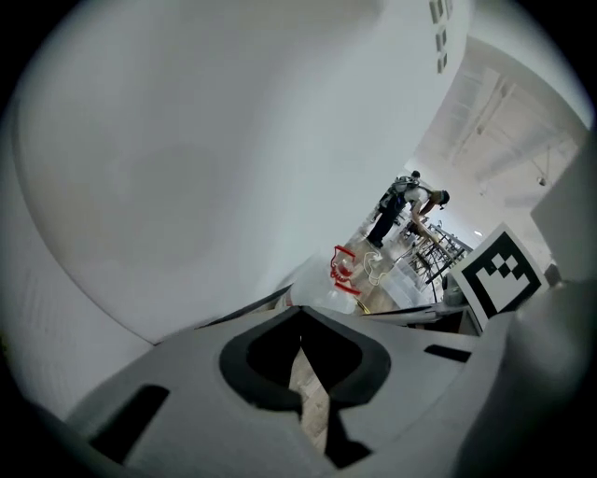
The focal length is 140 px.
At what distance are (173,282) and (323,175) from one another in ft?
1.361

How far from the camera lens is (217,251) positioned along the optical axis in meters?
0.274

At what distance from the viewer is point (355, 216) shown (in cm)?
71.7

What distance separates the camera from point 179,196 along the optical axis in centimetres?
15.2

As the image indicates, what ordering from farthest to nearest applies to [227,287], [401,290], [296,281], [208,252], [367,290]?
[401,290], [367,290], [296,281], [227,287], [208,252]

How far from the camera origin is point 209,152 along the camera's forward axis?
0.467 feet

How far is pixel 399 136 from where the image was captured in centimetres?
40.4

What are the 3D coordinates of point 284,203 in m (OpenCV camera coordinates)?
(-0.033, -0.072, 0.306)

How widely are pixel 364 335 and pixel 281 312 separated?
0.187 ft

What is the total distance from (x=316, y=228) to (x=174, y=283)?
447 millimetres

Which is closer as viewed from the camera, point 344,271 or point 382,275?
point 344,271

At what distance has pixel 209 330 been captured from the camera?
6.5 centimetres

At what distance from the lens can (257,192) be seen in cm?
24.0

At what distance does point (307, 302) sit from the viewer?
523 millimetres

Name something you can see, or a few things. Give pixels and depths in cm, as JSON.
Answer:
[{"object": "jug", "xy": [347, 274], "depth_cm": 50.0}]

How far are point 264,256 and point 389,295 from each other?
1816 mm

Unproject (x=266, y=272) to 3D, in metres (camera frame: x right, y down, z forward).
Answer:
(-0.119, 0.129, 0.500)

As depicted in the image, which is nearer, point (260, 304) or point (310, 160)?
point (310, 160)
